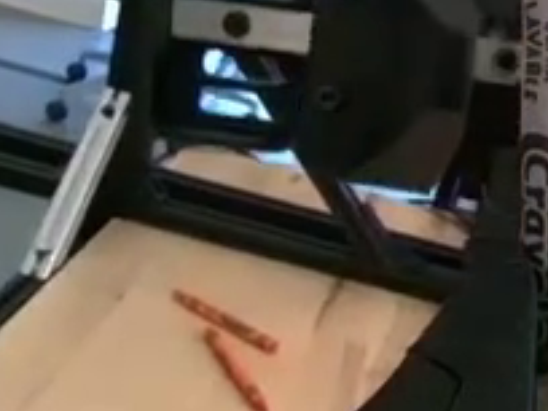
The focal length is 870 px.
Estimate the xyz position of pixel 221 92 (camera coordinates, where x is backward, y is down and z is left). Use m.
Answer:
(-0.214, -0.027, 0.011)

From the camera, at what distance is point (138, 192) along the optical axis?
29.72 inches

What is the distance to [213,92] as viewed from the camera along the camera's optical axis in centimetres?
21.5

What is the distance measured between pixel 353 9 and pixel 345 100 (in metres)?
0.019

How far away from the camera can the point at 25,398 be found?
0.557 metres

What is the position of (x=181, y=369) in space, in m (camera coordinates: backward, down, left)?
(-0.602, 0.104, 0.055)

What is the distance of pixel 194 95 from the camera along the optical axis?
21.5 cm

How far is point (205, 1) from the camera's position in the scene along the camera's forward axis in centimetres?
20.3

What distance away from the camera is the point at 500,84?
0.190 metres

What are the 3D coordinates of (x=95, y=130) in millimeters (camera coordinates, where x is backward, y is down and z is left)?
(-711, -59, 130)

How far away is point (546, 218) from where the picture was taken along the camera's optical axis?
0.095 meters

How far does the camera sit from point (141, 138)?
0.736 meters

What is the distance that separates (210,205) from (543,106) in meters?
0.704

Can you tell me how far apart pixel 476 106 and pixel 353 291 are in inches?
21.27

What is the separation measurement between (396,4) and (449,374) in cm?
11.1

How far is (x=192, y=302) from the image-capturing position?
2.192ft
